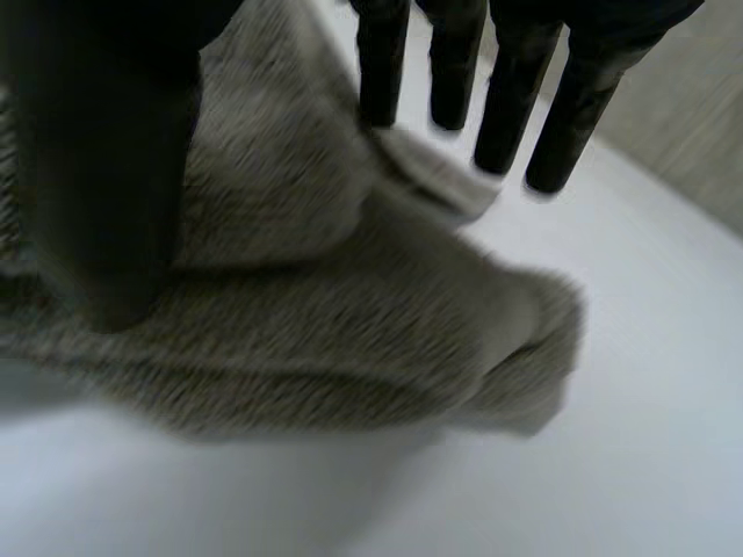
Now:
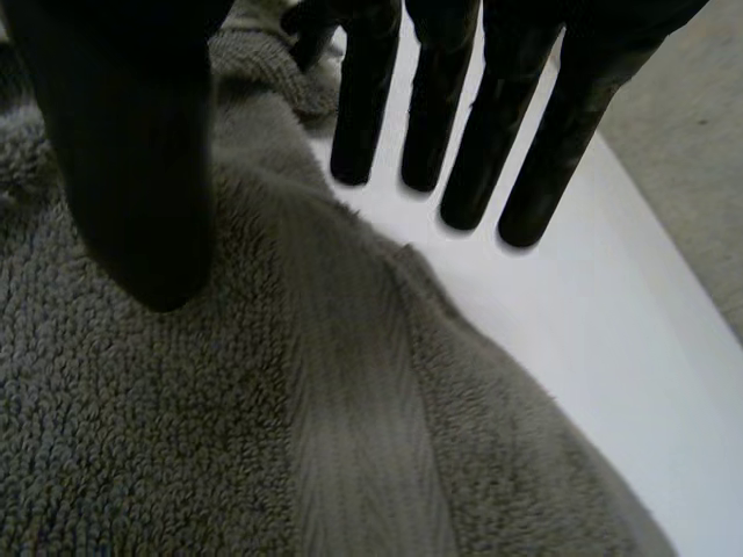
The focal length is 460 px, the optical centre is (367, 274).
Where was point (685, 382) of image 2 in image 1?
[657, 240]
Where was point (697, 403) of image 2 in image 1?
[673, 253]
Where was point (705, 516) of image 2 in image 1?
[717, 333]
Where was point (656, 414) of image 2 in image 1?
[649, 272]
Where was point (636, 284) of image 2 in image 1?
[585, 179]
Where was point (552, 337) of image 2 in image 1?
[546, 242]
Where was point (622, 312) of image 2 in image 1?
[587, 204]
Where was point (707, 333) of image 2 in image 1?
[654, 197]
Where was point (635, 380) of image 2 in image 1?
[621, 251]
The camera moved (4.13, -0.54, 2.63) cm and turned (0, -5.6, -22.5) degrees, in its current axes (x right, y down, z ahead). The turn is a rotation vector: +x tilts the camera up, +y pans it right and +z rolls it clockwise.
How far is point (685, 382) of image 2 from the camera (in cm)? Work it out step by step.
Same point in image 1: (657, 240)
Lens distortion: small
With the camera's turn undone = (657, 240) rotated by (0, 5.6, 22.5) degrees = (713, 368)
Shift in x = 713 - 685 = 28 px
Pixels from centre = 713 - 367 = 346 px
Depth = (focal length * move right - pixels from centre * move ahead) / shift = (460 * 4.13 - 346 * 2.63) / 28 = (1899.8 - 909.98) / 28 = 989.82 / 28 = 35.4 cm
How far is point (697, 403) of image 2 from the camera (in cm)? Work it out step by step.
Same point in image 1: (673, 253)
Lens distortion: small
With the camera's turn undone = (673, 253) rotated by (0, 5.6, 22.5) degrees = (725, 388)
Shift in x = 725 - 697 = 28 px
Pixels from centre = 725 - 367 = 358 px
Depth = (focal length * move right - pixels from centre * move ahead) / shift = (460 * 4.13 - 358 * 2.63) / 28 = (1899.8 - 941.54) / 28 = 958.26 / 28 = 34.2 cm
